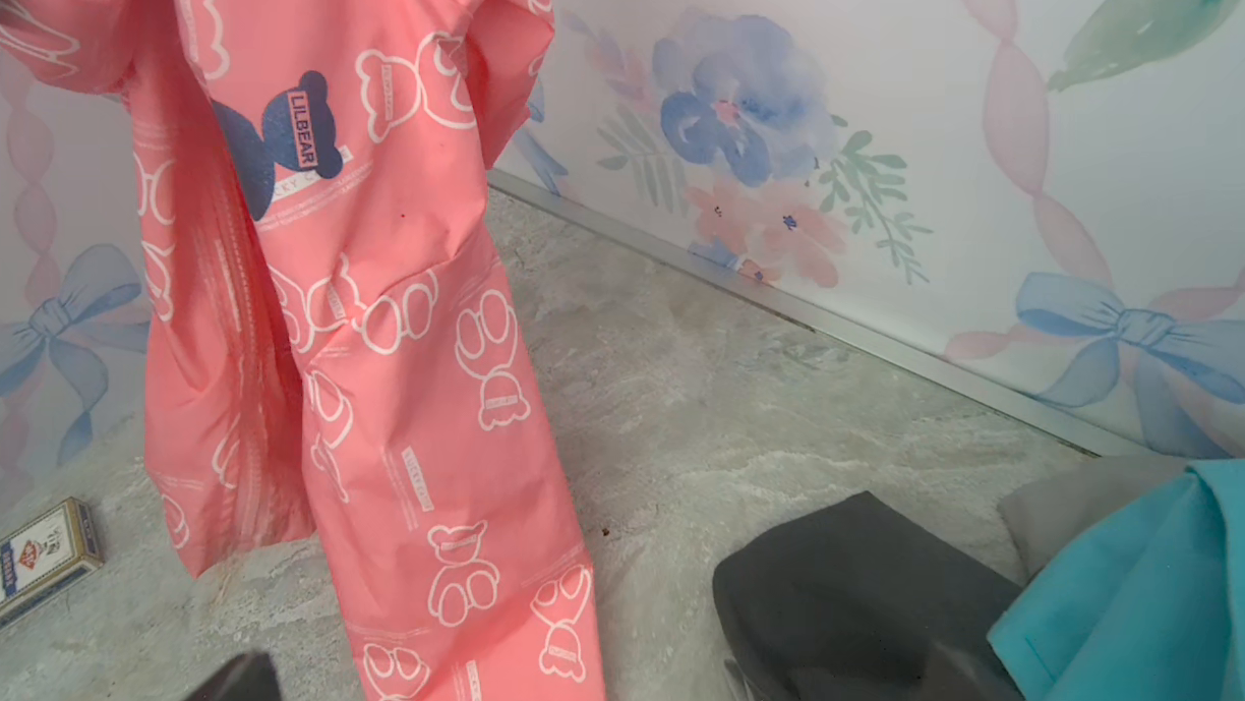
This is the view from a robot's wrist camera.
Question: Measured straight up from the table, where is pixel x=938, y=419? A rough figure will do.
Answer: Its height is 0.00 m.

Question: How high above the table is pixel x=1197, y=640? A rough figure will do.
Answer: It's 0.17 m up.

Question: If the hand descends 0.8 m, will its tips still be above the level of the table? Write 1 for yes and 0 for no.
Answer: 0.

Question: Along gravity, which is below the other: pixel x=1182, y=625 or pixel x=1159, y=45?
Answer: Pixel x=1182, y=625 is lower.

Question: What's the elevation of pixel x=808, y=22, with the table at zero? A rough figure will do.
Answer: Its height is 0.22 m.

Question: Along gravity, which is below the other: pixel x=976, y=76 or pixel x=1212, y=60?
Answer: It's pixel x=976, y=76.

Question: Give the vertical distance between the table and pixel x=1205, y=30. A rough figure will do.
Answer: It's 0.25 m up.

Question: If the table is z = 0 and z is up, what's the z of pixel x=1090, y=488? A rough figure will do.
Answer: Its height is 0.02 m.

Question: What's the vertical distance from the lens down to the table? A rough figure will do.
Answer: The camera is at 0.44 m.

